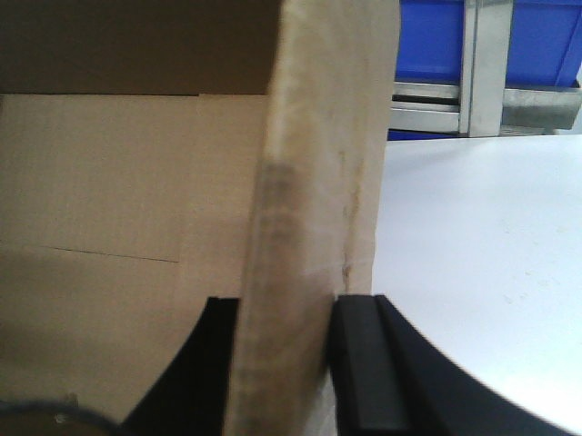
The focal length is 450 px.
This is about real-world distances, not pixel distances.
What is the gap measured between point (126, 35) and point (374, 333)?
9.75 inches

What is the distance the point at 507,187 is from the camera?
24.84 inches

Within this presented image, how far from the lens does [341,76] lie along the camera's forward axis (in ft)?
0.331

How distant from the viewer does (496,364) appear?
0.445 meters

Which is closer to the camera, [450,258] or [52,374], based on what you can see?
[52,374]

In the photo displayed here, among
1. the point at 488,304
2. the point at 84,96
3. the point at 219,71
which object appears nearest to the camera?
the point at 219,71

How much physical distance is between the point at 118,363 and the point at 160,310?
48 millimetres

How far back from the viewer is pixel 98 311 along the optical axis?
34.4cm

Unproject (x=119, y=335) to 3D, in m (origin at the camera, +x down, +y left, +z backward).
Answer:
(0.099, 0.126, -0.336)

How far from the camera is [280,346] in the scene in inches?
2.85

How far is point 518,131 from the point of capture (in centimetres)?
74.1

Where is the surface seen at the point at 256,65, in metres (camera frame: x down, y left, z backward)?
(-0.088, 0.023, -0.299)

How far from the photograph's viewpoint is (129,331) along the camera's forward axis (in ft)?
1.098

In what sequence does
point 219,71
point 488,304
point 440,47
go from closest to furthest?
point 219,71, point 488,304, point 440,47

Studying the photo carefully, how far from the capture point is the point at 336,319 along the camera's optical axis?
0.329 ft

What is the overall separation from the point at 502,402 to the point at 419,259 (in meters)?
0.512

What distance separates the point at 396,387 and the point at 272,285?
0.029m

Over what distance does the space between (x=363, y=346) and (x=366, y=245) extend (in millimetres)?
101

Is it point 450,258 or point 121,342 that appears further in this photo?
point 450,258

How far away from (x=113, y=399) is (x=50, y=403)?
4.9 cm

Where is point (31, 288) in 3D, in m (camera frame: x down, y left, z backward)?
(0.071, 0.208, -0.368)

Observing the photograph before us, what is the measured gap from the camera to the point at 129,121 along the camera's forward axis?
0.359 metres

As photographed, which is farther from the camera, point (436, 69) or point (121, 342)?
point (436, 69)
